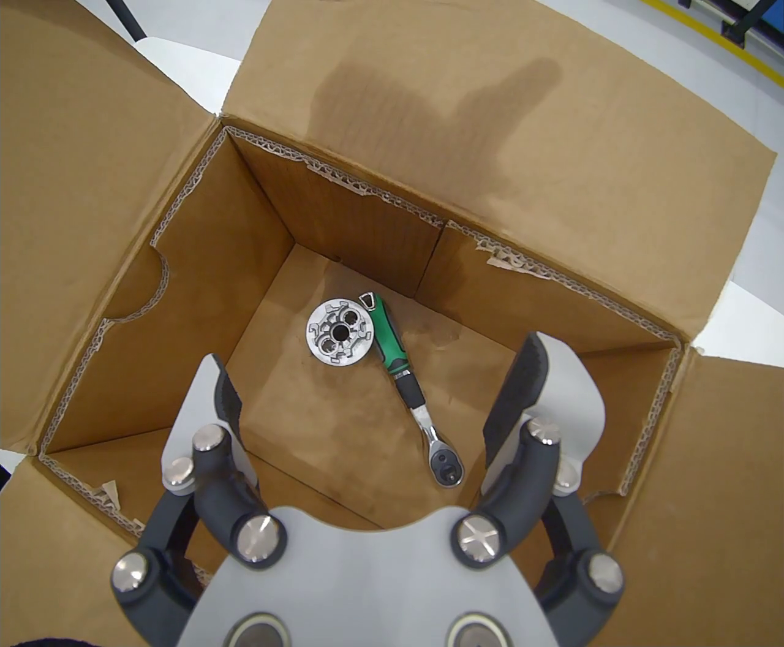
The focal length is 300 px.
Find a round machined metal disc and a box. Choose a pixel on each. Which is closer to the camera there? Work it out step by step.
Round machined metal disc: at (339, 331), depth ≈ 26.2 cm
Box: at (488, 167), depth ≈ 15.2 cm
Depths: 15.2 < 26.2
Closer to the camera: box
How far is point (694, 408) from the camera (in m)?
0.146
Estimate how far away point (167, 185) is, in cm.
16.9
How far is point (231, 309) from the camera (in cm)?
27.3
